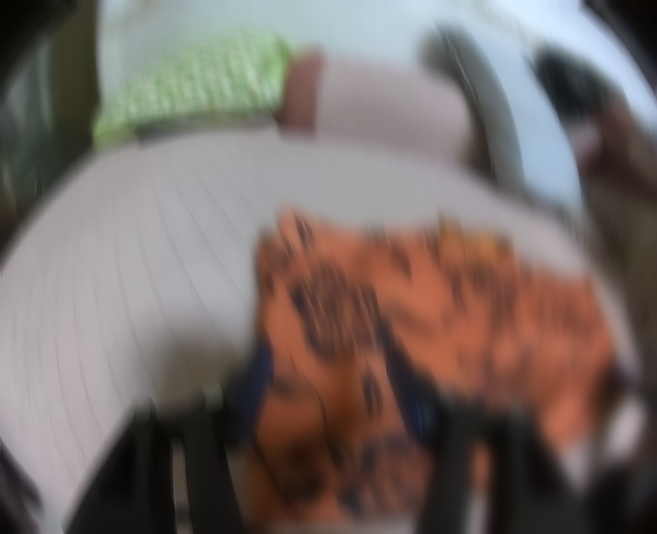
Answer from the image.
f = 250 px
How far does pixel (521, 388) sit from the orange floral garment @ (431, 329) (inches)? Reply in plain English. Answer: Close to 4.4 in.
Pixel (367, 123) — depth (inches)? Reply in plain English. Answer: Somewhere near 19.6 in.
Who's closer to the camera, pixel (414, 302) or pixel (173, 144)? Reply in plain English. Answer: Should be pixel (414, 302).
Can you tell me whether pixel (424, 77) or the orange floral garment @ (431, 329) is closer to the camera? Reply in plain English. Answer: It's the orange floral garment @ (431, 329).
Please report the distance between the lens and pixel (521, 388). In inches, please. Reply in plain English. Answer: The depth is 6.5 in.
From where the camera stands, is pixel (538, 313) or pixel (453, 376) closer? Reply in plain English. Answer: It's pixel (453, 376).
